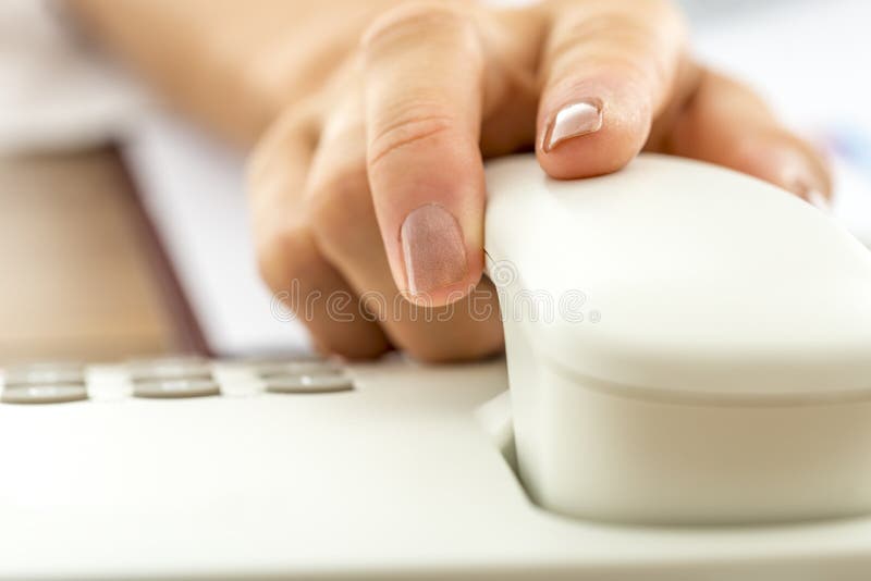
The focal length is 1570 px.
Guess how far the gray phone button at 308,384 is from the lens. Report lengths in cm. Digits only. 22.5
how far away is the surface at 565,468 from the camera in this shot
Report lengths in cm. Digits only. 18.0
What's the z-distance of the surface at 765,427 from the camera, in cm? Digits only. 17.2
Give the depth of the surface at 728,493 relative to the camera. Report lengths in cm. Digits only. 17.5
